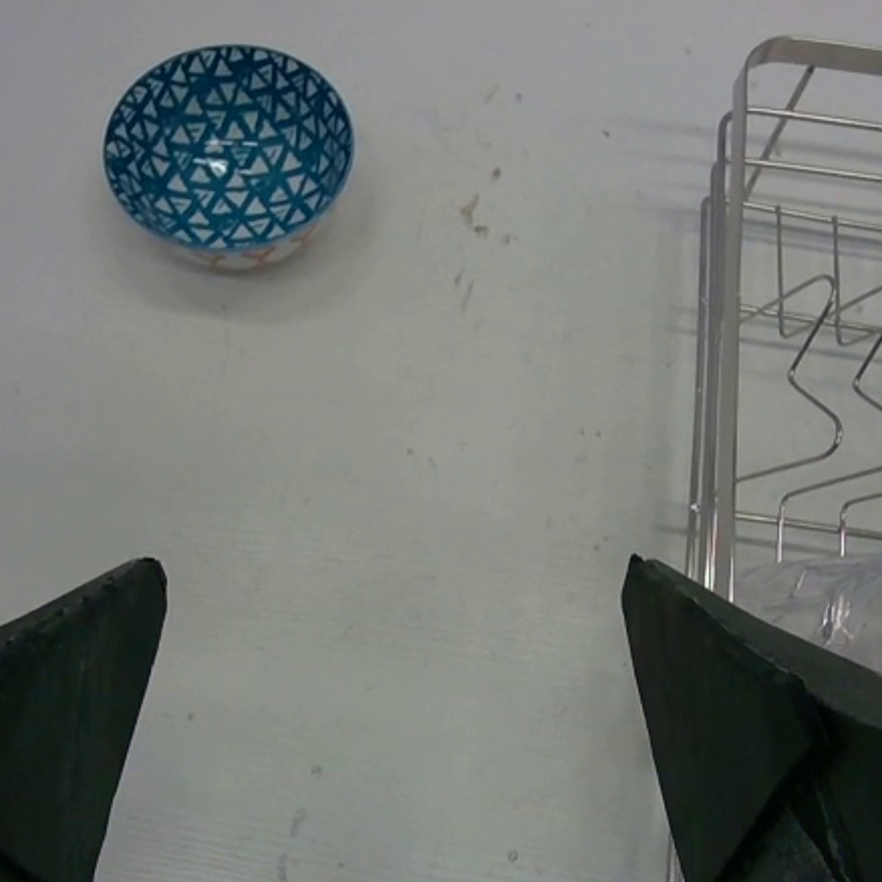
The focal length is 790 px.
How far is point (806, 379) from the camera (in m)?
0.40
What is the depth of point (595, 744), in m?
0.35
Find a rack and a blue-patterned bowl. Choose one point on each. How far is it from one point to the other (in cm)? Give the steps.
Rack: at (880, 375), depth ≈ 40.6 cm
Blue-patterned bowl: at (230, 139), depth ≈ 41.2 cm
Gap in the image plane ≈ 36.3 cm
Depth gap = 41.2 - 40.6 = 0.6 cm
Total distance = √(gap in the image plane² + depth gap²) = √(36.3² + 0.6²) = 36.3 cm
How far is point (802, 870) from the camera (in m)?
0.09
